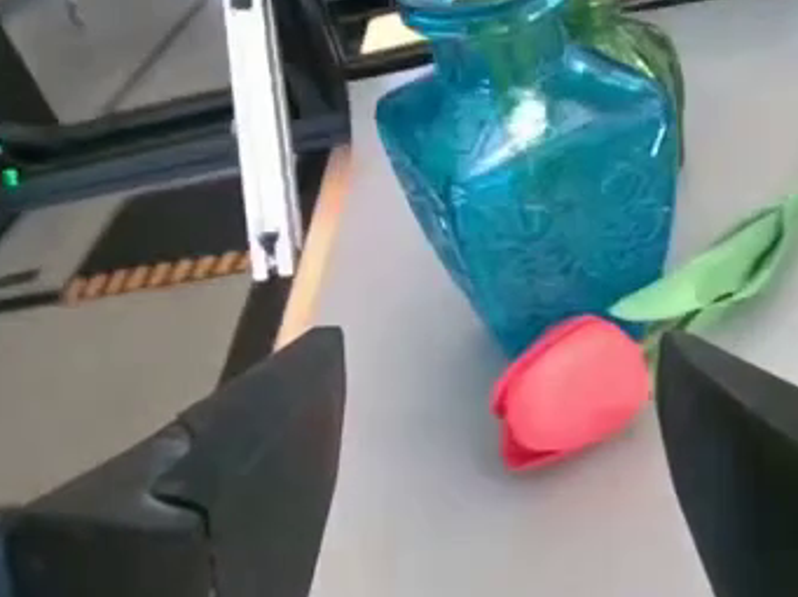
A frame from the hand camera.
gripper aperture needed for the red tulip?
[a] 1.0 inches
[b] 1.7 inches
[b] 1.7 inches
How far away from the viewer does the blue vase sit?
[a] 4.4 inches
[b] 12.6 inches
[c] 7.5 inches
[c] 7.5 inches
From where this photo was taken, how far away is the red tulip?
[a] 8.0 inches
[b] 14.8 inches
[a] 8.0 inches
